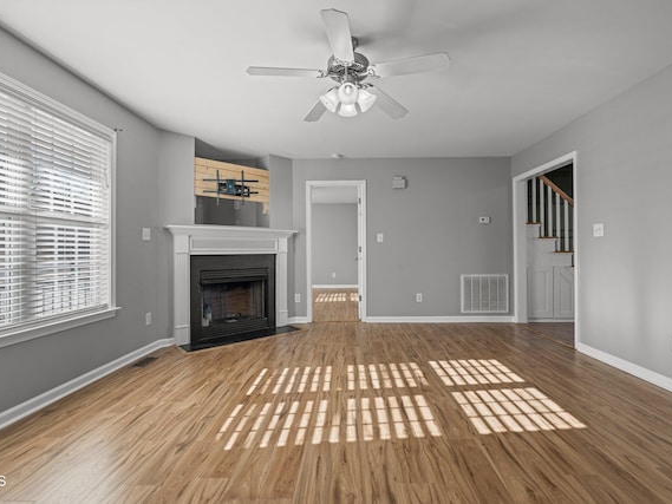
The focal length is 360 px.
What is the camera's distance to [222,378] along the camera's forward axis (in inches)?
114

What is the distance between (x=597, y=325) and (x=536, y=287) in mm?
1747

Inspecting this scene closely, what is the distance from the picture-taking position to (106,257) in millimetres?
3064

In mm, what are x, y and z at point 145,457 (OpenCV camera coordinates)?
(-929, 1006, 1778)

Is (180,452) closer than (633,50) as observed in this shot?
Yes

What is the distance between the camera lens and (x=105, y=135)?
9.90 ft

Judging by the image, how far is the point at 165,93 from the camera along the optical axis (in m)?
3.03

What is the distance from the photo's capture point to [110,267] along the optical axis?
10.1ft

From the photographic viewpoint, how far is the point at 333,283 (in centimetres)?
927

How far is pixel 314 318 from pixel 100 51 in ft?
13.2

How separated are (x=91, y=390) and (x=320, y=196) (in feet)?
20.4

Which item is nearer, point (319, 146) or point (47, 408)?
point (47, 408)

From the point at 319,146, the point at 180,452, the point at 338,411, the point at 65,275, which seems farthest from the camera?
the point at 319,146

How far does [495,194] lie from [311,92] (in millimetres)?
3297

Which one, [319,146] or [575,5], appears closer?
[575,5]

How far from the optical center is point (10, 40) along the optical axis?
2203mm

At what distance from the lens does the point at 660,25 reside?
206cm

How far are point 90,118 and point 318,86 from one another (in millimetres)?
1794

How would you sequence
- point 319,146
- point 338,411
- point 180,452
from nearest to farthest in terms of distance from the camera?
point 180,452 → point 338,411 → point 319,146

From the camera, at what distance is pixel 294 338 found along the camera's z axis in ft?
13.9

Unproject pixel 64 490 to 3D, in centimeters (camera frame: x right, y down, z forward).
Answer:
(-114, 100, 154)

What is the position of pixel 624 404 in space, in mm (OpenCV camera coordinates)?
(1888, 997, 2299)

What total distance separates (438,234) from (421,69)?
3254 millimetres
